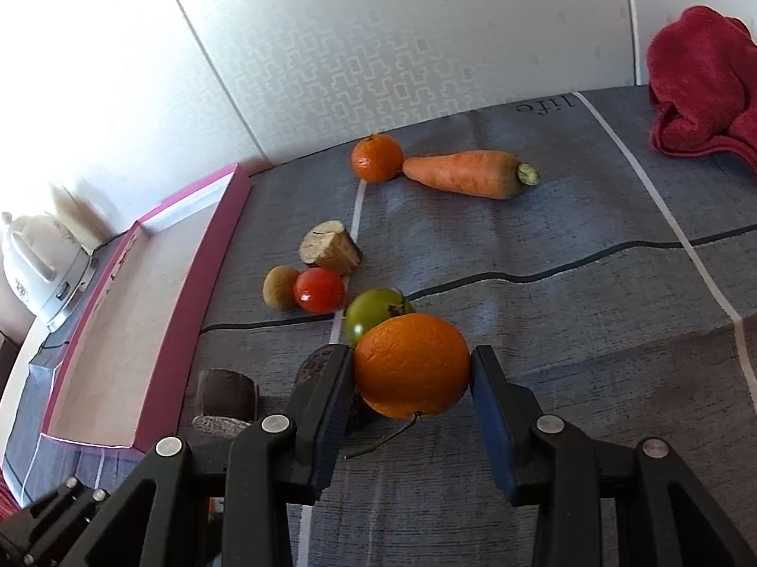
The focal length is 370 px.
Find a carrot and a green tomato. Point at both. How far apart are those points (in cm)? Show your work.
Carrot: pixel (477, 173), depth ≈ 21.0 cm
Green tomato: pixel (378, 304), depth ≈ 15.6 cm
Offset across the image ≈ 8.8 cm
Depth offset = 21.0 − 15.6 = 5.4 cm
Straight-line distance = √(offset across the image² + depth offset²) = √(8.8² + 5.4²) = 10.3 cm
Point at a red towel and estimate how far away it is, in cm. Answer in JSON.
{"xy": [694, 66], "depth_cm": 18.0}
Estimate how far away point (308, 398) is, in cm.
8.9
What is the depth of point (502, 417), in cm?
8.0
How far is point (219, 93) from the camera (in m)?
0.31
